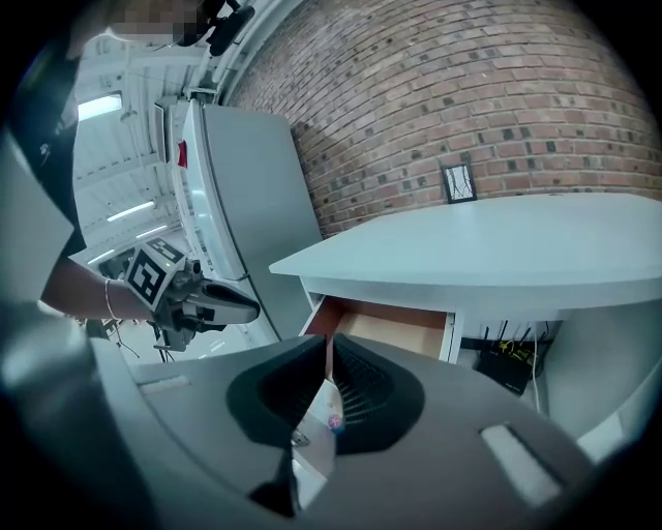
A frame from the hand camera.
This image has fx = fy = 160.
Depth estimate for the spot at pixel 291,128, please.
The spot at pixel 291,128 sits about 82.5 centimetres away.

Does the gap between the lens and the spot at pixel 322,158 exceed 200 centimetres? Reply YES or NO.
NO

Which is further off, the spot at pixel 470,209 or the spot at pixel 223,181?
Probably the spot at pixel 223,181.

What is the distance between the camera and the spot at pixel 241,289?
The depth is 58.3 centimetres.

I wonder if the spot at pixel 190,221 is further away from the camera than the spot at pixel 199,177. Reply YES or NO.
YES

